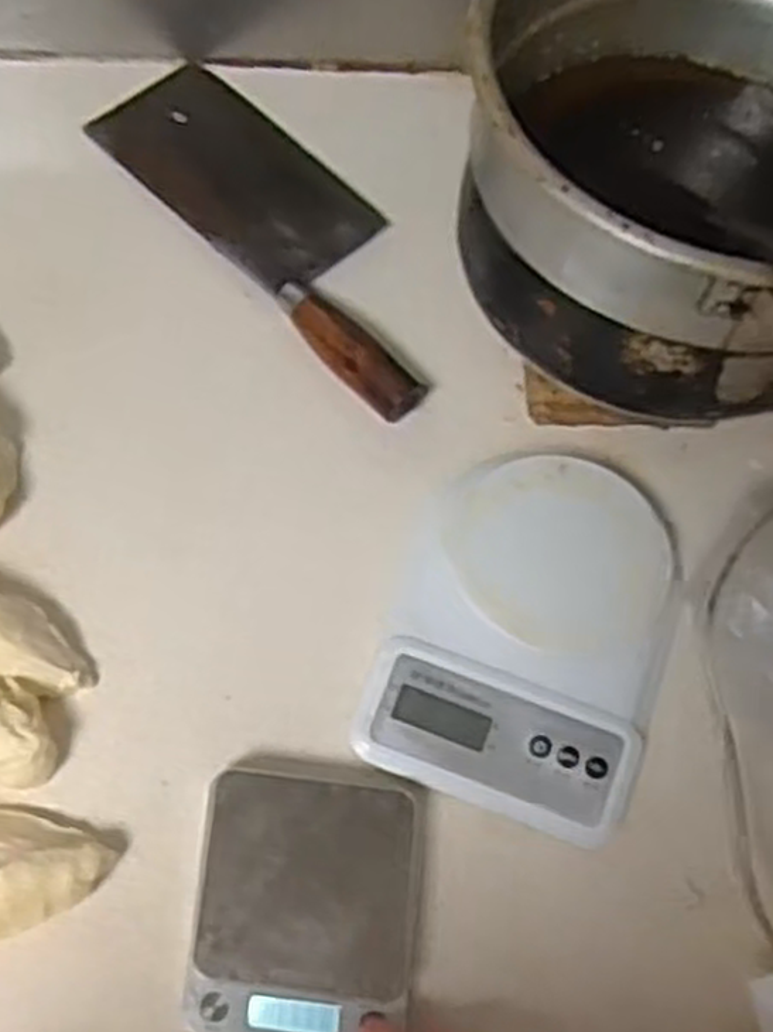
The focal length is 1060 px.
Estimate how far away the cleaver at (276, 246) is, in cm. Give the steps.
Opposite edges: (127, 99), (428, 391)
Real span ≈ 26.3 cm
Apparent span = √((428 - 127)² + (391 - 99)²) = 419 px
Depth = focal length · real span / apparent span = 1060 · 26.3 / 419 = 66.5 cm
